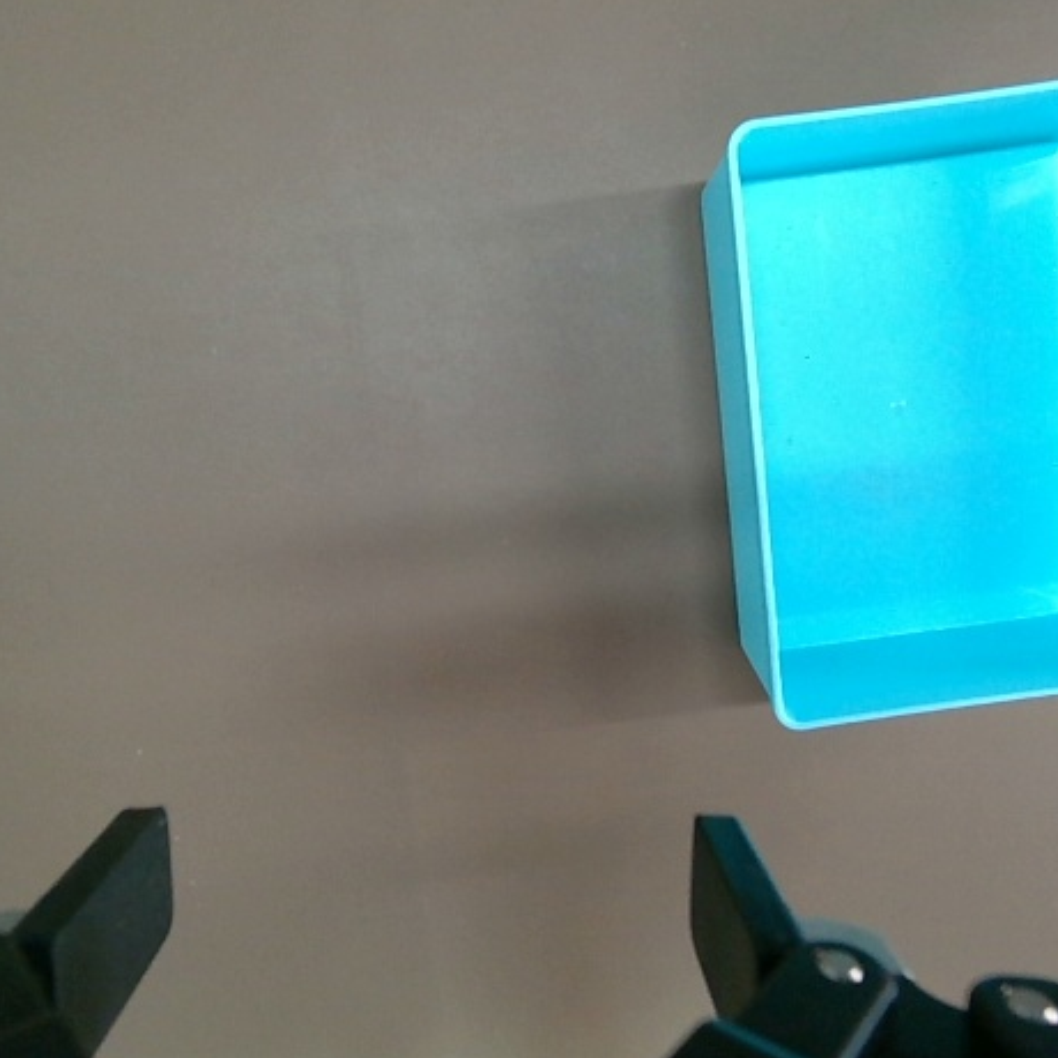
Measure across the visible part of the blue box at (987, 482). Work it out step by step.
Physical size: about 32.5 cm
Edges: (953, 97), (1007, 697)
Apparent size = sqrt((1007 - 953)^2 + (697 - 97)^2) = 602 px
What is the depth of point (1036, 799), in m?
0.596
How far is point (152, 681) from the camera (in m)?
0.576
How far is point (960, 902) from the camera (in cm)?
60.5
